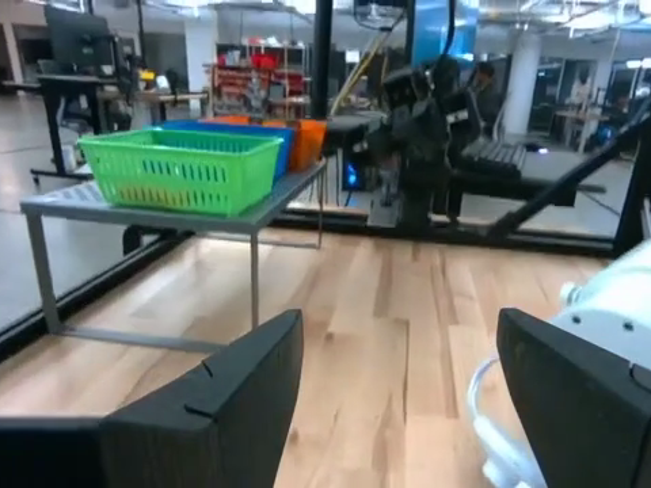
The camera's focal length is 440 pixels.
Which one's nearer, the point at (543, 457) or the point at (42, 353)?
the point at (543, 457)
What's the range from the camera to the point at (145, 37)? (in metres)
around 4.64 metres
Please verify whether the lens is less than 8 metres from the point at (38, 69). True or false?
true
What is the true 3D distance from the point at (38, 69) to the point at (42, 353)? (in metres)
around 4.34 metres
